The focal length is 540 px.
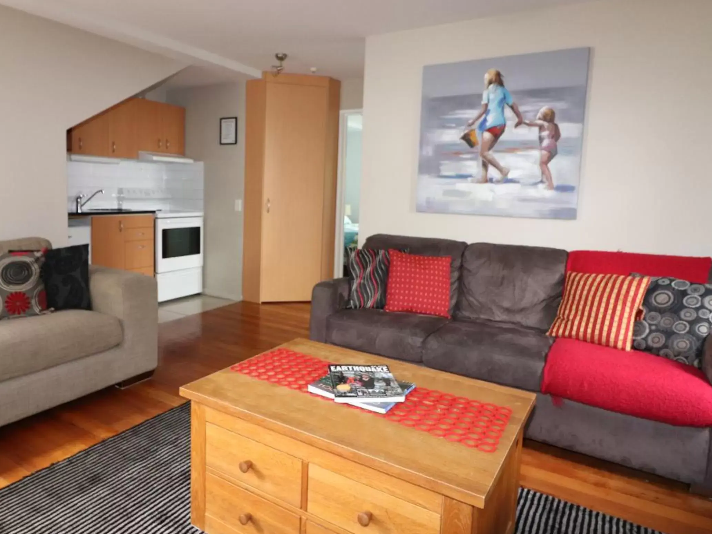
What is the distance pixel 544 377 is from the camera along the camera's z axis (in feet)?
8.26

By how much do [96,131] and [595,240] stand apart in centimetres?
426

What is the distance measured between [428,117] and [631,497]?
260 centimetres

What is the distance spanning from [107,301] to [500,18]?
3.01 metres

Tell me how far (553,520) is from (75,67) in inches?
159

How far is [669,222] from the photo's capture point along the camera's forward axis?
317 centimetres

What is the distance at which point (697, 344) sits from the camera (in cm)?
256

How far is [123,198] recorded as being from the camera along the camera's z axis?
18.3 ft

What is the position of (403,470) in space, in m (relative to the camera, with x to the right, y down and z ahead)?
(0.12, 0.54, 1.41)

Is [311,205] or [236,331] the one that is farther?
[311,205]

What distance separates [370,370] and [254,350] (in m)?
2.07

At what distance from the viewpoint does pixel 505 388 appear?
2.06 m

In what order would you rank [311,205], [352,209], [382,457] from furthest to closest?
1. [352,209]
2. [311,205]
3. [382,457]

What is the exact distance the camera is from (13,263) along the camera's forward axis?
2872 millimetres

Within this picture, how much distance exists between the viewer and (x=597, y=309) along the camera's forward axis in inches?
110

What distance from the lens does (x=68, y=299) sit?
118 inches

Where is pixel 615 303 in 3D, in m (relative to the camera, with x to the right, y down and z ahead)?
(1.28, 0.18, 2.75)

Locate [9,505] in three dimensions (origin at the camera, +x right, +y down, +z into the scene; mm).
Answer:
(-1317, 908, 1951)

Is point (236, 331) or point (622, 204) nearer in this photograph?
point (622, 204)

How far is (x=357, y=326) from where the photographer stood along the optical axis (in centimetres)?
309

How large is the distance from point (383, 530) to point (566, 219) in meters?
2.52

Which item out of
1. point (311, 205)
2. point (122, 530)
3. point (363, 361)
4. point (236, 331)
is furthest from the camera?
point (311, 205)

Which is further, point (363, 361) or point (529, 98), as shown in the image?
point (529, 98)
